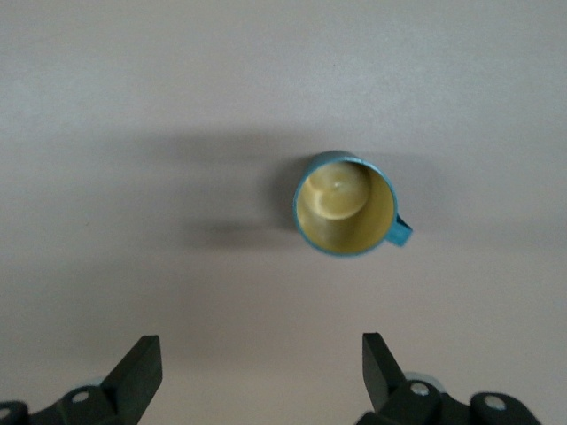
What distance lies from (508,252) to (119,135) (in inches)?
17.05

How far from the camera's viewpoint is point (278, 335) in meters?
0.410

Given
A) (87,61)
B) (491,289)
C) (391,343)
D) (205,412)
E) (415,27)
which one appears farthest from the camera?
(205,412)

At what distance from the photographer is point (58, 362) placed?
1.455 ft

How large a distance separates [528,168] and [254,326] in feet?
1.115

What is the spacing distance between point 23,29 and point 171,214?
0.755 ft

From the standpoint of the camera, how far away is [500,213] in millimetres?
354

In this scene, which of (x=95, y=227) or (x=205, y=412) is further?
(x=205, y=412)

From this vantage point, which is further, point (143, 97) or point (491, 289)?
point (491, 289)

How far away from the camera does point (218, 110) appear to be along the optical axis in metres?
0.345

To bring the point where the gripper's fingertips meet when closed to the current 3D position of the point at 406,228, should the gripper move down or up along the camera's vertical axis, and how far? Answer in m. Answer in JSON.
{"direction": "up", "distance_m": 0.046}

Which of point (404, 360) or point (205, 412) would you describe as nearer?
point (404, 360)

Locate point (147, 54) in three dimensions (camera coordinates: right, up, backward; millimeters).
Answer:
(-136, 157, -335)

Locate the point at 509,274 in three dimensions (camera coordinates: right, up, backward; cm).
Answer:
(24.5, -6.6, -37.1)

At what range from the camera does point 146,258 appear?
39.5 centimetres

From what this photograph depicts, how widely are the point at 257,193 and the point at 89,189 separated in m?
0.188

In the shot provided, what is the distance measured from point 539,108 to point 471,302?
21.2 cm

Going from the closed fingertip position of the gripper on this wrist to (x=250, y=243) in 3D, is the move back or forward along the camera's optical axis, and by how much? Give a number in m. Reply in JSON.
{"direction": "forward", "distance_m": 0.217}

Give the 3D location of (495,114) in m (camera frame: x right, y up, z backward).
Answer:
(0.203, 0.096, -0.329)

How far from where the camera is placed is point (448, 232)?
363 millimetres

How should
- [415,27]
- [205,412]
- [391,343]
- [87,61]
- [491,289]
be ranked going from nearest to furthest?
[415,27]
[87,61]
[491,289]
[391,343]
[205,412]

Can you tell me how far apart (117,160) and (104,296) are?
168 mm

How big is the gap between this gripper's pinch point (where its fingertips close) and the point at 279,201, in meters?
0.215

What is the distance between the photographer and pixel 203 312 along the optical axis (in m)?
0.409

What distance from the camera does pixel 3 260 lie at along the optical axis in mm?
408

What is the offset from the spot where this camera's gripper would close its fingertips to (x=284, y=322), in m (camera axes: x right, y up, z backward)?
(0.010, -0.069, -0.241)

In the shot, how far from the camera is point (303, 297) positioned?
395mm
